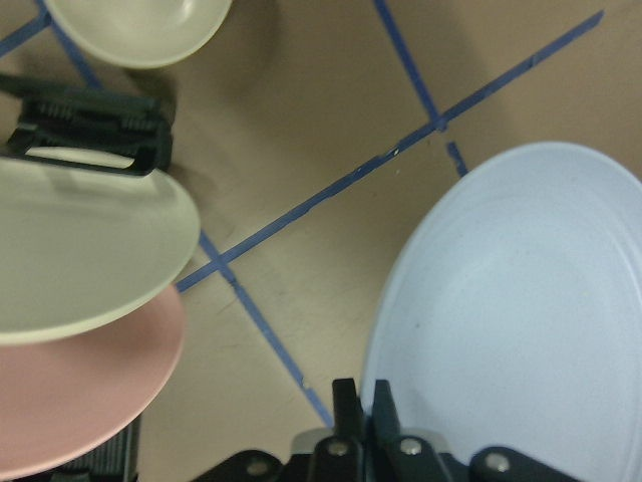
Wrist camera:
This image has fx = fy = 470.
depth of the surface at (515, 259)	20 cm.
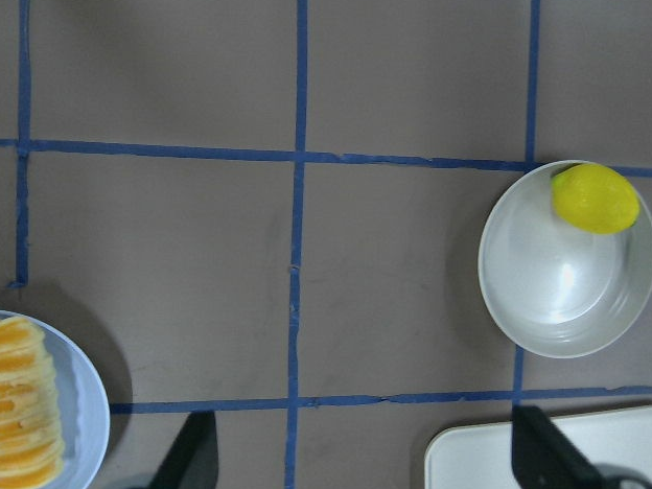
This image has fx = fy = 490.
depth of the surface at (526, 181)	48 cm.
